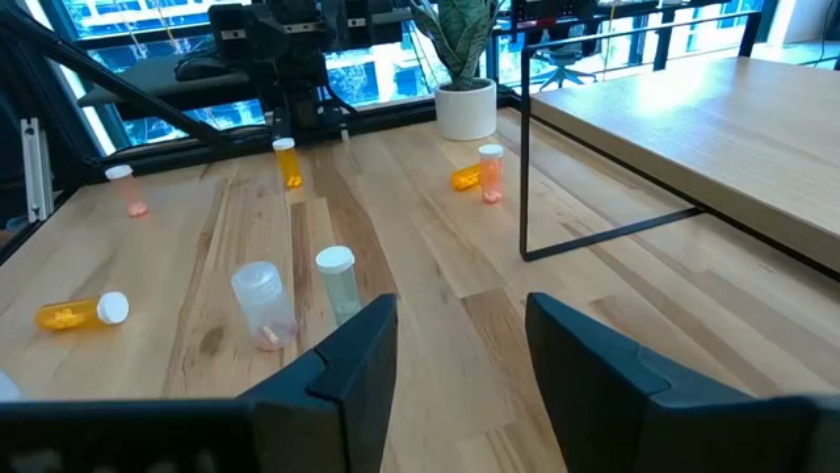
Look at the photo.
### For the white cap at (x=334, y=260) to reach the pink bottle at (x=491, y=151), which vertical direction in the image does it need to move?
up

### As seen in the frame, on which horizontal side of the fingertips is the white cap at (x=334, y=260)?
left

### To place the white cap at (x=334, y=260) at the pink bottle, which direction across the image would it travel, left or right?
right

